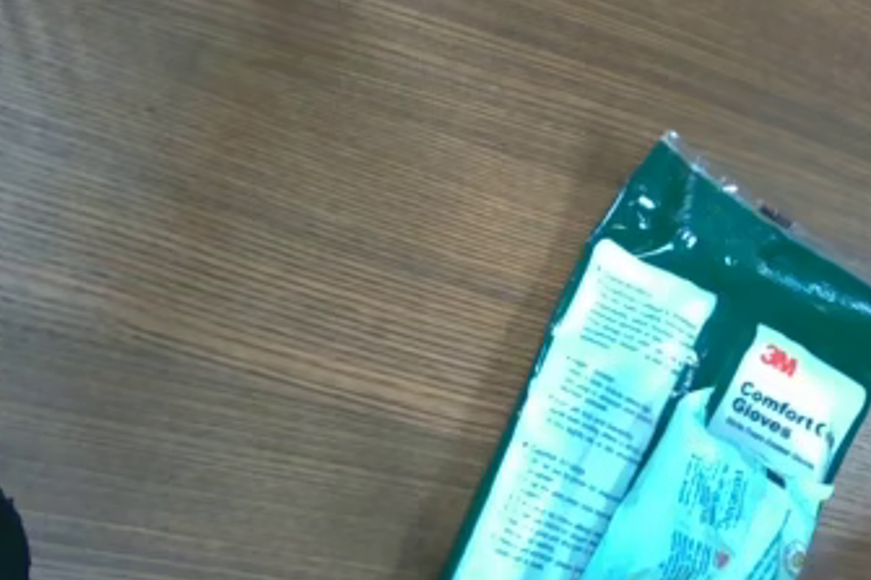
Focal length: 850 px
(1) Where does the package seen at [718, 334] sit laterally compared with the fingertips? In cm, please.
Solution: right by 8.0 cm
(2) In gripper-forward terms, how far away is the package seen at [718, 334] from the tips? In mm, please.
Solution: 194 mm
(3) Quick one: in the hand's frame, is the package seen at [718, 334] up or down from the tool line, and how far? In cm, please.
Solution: down by 10.0 cm
